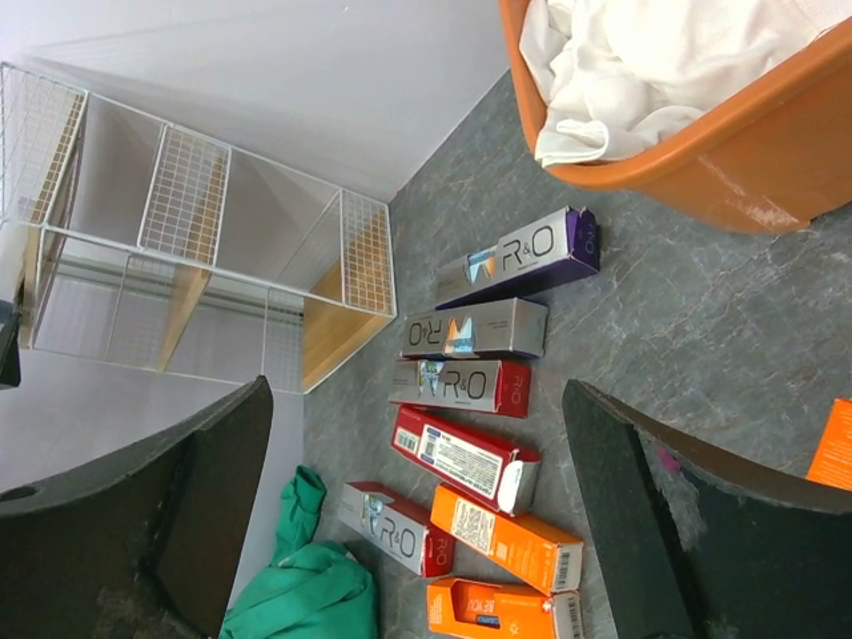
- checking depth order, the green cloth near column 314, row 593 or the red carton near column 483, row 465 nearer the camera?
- The red carton.
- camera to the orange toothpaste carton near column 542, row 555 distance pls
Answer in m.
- 0.39 metres.
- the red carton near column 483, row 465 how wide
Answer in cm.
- 5 centimetres.
